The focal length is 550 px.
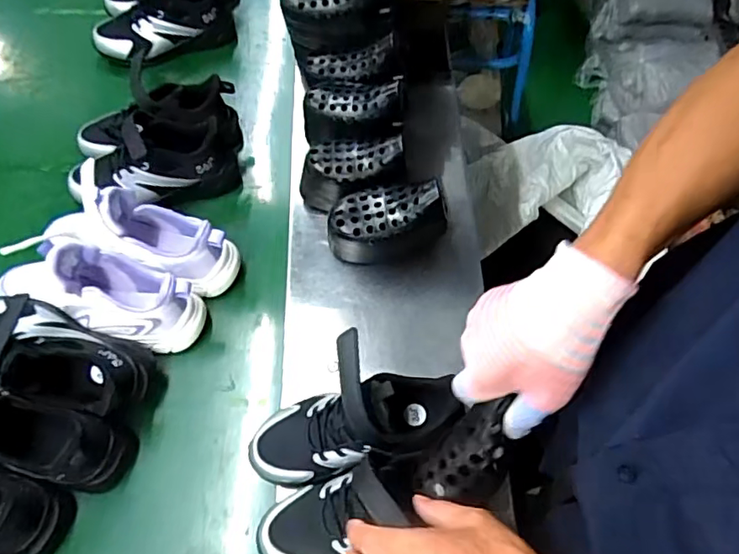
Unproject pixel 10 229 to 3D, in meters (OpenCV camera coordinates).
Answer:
(-0.485, -0.063, 0.752)

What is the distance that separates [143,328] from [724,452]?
54.4 cm

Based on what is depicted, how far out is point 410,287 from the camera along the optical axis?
2.184 ft

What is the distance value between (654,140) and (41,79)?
90.0 centimetres

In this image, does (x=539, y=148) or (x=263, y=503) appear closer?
(x=263, y=503)

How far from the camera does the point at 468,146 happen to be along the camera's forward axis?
117.4 centimetres

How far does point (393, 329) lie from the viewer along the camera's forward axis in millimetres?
632

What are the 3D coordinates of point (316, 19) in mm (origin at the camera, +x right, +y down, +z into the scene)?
(-69, -335, 723)

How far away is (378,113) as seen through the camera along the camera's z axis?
0.66 m

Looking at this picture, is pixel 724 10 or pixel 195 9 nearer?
pixel 195 9

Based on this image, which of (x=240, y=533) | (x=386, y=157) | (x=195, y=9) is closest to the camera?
(x=240, y=533)

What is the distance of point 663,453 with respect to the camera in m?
0.30

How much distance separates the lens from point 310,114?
2.254ft

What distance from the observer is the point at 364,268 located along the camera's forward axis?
0.67 metres

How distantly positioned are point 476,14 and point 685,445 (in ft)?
3.54

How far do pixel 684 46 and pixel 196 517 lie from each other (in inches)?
67.30

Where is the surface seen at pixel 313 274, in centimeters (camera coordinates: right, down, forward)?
(-6.8, -0.3, 67.1)

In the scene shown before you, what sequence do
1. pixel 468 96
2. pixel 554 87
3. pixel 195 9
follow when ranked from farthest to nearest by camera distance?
pixel 554 87
pixel 468 96
pixel 195 9

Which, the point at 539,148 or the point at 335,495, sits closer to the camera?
the point at 335,495

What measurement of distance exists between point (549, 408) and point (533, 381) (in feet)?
0.09

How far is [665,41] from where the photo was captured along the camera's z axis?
5.256 feet

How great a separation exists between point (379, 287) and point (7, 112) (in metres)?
0.66

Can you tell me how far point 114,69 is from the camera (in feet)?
2.91
